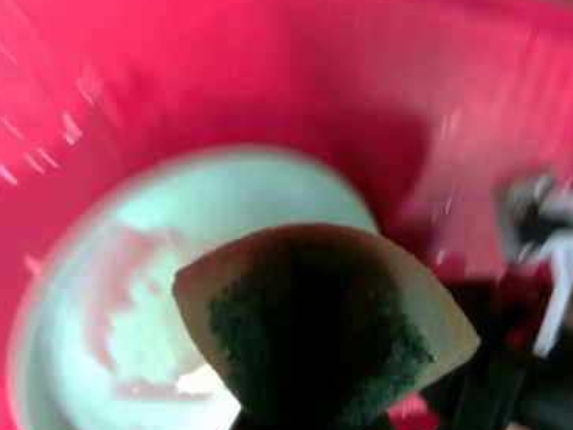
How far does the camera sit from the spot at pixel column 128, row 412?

0.274 meters

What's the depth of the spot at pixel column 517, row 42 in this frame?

0.267 meters

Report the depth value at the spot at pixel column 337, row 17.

0.229 meters

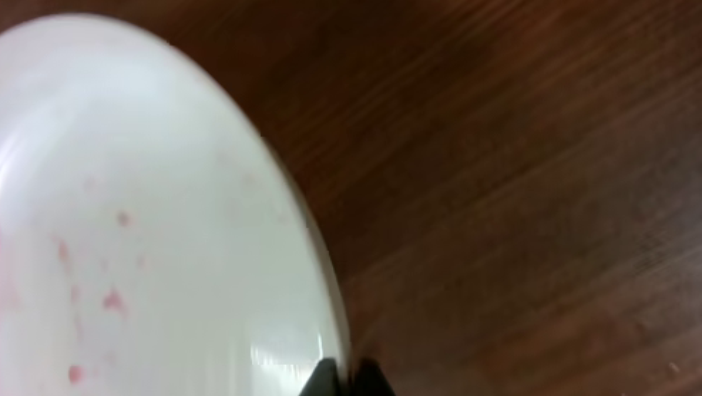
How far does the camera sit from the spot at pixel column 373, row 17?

0.157 meters

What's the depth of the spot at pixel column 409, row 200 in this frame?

0.163 meters

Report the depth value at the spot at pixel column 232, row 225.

0.104 meters

